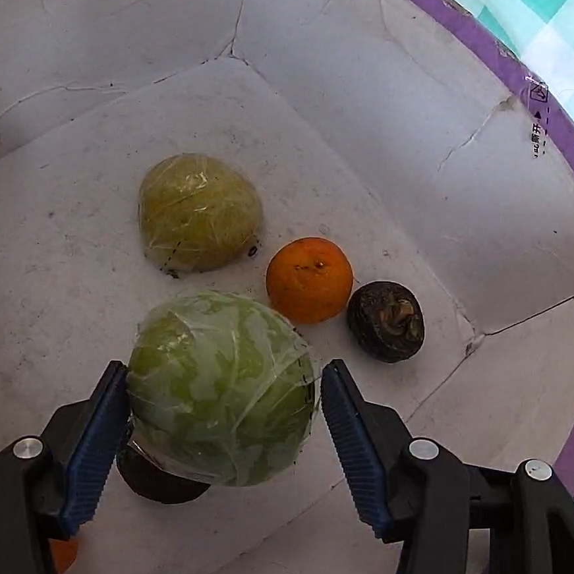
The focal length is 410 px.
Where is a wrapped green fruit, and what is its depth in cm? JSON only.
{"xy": [225, 387], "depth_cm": 9.7}
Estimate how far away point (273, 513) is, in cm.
15.7
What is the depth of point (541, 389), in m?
0.11
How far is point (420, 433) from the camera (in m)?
0.16
